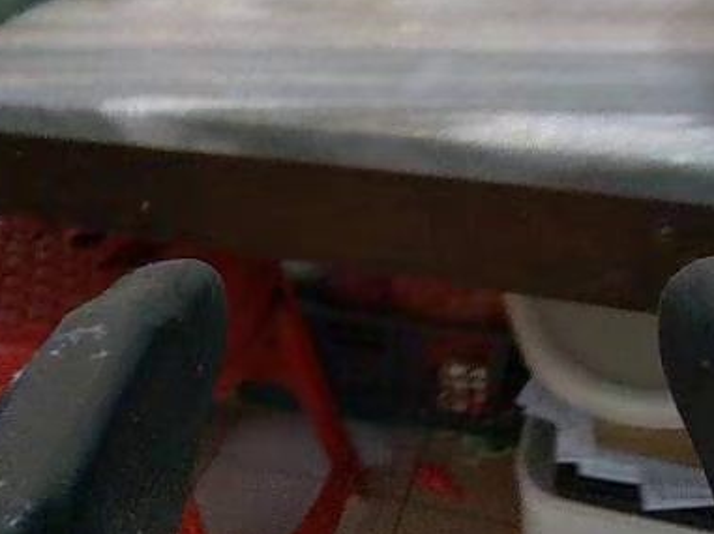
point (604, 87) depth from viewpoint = 27.5cm
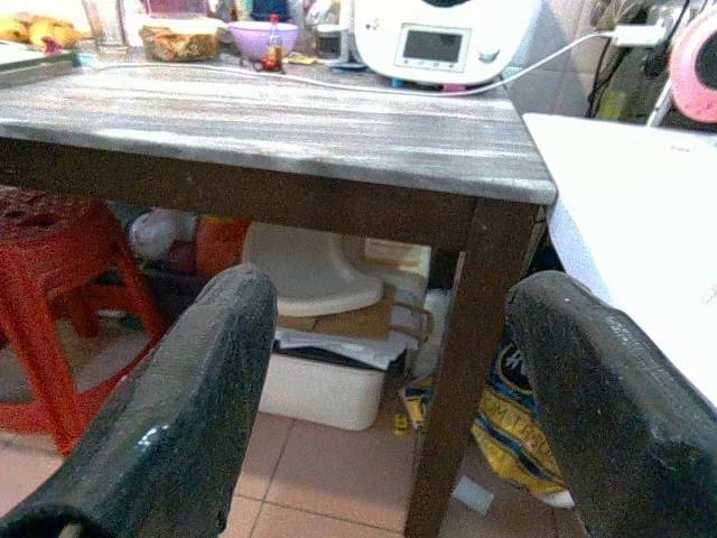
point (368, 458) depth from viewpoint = 94.3cm
